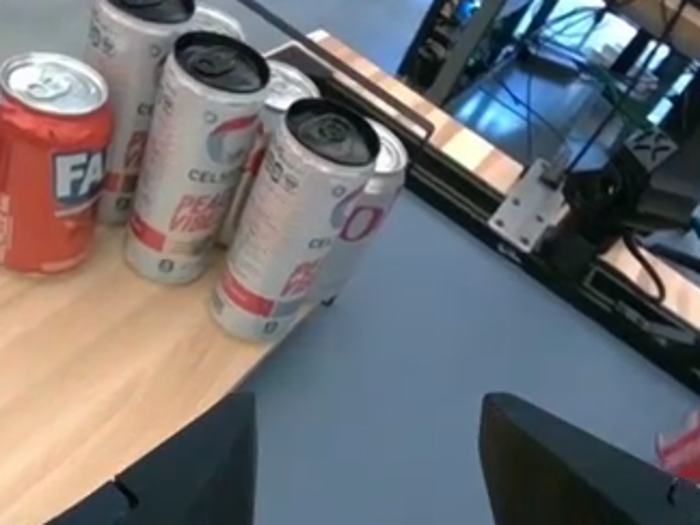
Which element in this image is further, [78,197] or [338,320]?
[338,320]

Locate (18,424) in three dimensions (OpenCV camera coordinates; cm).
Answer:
(-17.6, 8.6, 35.4)

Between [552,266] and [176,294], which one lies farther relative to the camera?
[552,266]

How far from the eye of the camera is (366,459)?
1.601ft

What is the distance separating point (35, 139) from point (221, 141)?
10.0cm

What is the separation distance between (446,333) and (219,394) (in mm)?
254

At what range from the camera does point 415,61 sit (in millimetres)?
2876

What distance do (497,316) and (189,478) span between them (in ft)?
2.010

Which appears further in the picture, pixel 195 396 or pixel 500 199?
pixel 500 199

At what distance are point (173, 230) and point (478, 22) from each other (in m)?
2.148

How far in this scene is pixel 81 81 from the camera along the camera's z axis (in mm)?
385

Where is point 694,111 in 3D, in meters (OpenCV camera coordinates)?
(0.290, -0.127, 0.617)

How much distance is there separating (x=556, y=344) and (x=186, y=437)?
24.68 inches

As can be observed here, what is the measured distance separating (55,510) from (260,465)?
147 mm

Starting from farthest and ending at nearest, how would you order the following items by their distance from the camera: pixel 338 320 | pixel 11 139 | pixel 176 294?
1. pixel 338 320
2. pixel 176 294
3. pixel 11 139

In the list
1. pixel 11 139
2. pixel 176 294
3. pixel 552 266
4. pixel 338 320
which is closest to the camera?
pixel 11 139

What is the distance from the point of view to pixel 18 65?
14.77 inches

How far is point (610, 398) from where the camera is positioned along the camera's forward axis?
64.8 centimetres

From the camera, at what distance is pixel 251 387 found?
489 millimetres

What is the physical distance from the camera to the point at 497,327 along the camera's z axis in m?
0.654

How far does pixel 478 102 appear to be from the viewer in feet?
9.190

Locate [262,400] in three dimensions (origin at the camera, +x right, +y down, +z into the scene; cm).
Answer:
(-6.2, 9.8, 48.6)

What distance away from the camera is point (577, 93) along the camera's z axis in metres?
3.212
